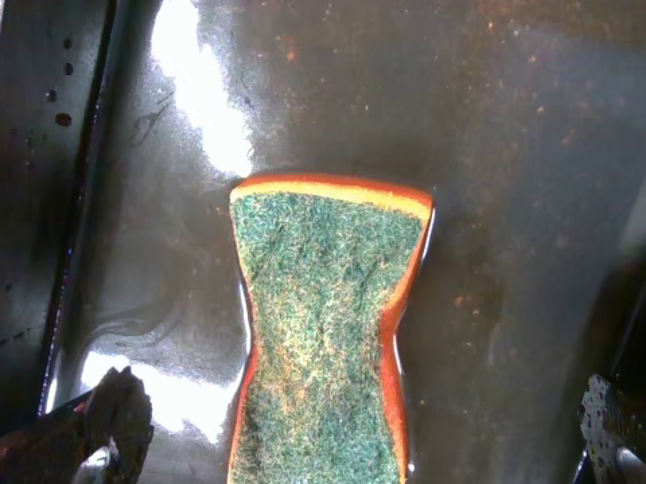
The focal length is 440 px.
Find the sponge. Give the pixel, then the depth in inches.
(325,309), 4.8 inches
